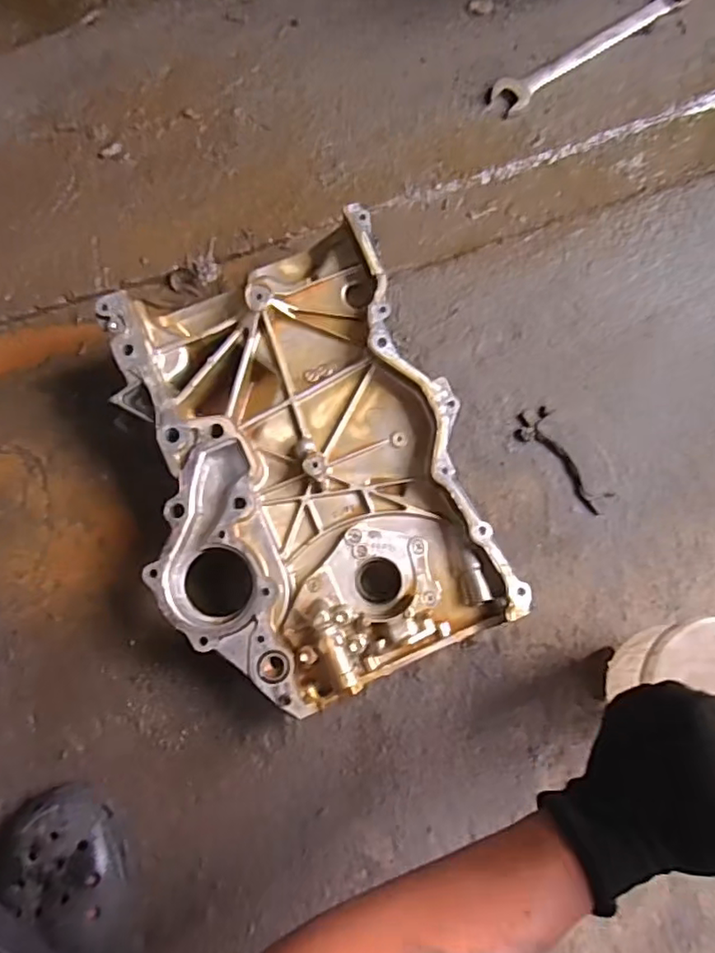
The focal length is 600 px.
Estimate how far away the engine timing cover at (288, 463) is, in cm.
54.2
